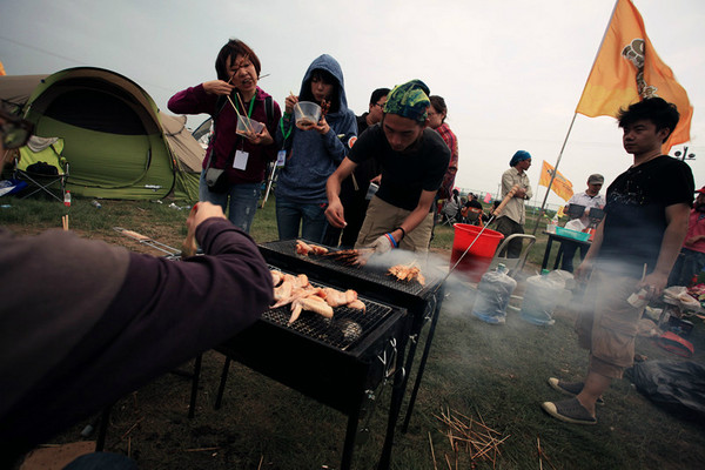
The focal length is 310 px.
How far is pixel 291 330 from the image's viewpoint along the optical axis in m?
1.49

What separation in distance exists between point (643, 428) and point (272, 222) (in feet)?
27.7

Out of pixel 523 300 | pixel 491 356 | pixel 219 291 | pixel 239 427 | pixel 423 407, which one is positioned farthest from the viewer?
pixel 523 300

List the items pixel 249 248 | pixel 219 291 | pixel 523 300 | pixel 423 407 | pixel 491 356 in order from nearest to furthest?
1. pixel 219 291
2. pixel 249 248
3. pixel 423 407
4. pixel 491 356
5. pixel 523 300

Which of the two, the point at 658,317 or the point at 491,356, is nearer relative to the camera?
the point at 491,356

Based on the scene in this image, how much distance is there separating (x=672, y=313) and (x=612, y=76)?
4320mm

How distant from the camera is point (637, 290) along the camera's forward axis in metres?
2.62

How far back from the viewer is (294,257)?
245 cm

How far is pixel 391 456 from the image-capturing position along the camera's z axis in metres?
2.40

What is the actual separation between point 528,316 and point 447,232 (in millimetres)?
8787

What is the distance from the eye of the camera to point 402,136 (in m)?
2.66

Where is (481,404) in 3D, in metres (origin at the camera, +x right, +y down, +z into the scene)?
(1.29, 1.71, 3.09)

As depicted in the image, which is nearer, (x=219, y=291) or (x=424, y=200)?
(x=219, y=291)

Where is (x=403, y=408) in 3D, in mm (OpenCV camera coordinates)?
(486, 1649, 2924)

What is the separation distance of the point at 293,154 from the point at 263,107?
576 mm

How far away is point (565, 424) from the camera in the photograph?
298 centimetres

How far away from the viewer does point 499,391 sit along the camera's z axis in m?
3.34

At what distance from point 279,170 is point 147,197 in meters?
8.05

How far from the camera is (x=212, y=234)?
1093 mm

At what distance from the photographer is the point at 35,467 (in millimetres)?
1935

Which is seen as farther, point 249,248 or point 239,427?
point 239,427

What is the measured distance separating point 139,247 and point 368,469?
5.27m

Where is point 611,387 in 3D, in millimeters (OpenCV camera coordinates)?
(3194, 1876, 3789)
